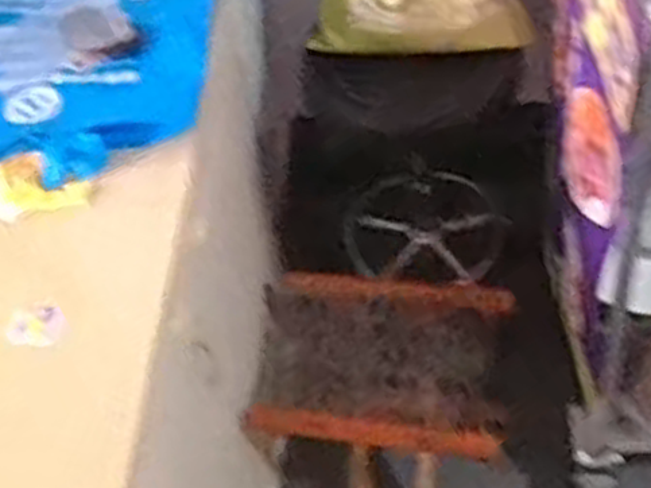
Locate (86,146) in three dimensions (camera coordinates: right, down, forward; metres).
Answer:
(-0.266, -0.110, 1.162)

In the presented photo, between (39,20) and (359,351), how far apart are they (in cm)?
60.4

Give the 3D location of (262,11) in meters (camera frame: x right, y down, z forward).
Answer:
(-0.100, -0.367, 1.608)

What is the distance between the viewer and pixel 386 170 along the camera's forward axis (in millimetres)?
1758

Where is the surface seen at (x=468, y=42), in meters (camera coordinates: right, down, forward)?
(0.193, -0.272, 1.357)

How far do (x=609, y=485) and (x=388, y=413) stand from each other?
385 mm

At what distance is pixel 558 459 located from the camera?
157.4 cm

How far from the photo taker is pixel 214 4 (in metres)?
1.33

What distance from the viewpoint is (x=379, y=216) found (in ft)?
5.85

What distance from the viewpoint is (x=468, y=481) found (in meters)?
1.58

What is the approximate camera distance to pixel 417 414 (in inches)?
55.59

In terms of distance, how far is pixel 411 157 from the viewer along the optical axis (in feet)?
5.73

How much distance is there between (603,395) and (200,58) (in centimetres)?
72.5

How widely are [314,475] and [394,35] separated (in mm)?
692

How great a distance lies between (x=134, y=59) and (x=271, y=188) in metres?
0.45

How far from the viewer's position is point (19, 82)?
1234 mm

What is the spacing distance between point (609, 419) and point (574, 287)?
0.665 ft

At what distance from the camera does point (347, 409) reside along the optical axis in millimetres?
1416
